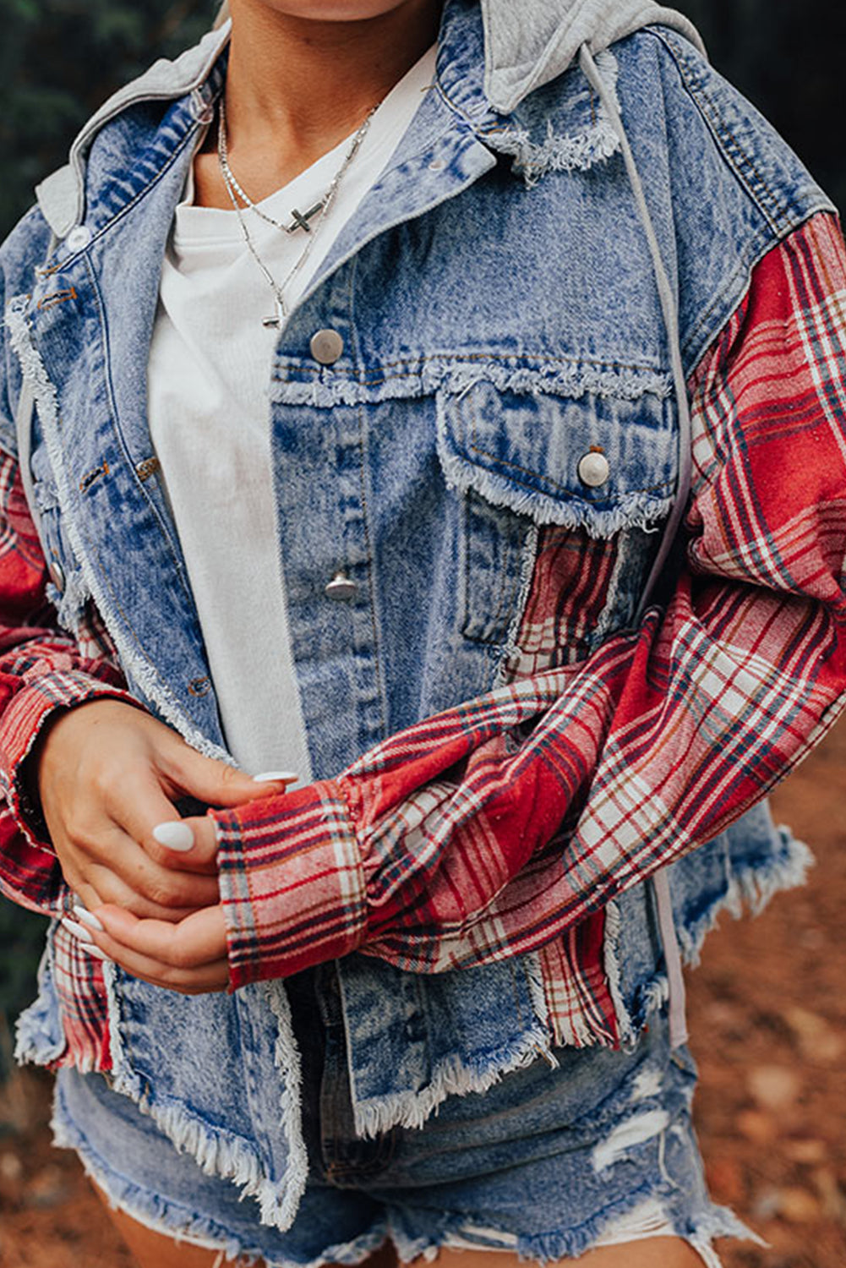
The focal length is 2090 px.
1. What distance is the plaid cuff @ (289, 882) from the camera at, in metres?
About 1.060 m from the camera.
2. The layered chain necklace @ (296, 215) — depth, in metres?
It's 1.165 m away.
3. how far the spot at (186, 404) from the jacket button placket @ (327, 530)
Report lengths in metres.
Straight line: 0.108 m.
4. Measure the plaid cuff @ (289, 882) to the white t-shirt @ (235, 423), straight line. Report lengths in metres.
They're about 0.252 m apart.
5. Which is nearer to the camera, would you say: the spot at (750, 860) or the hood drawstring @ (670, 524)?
The hood drawstring @ (670, 524), it seems.
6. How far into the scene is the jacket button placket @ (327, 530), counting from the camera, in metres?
Somewhere near 1.125 m.
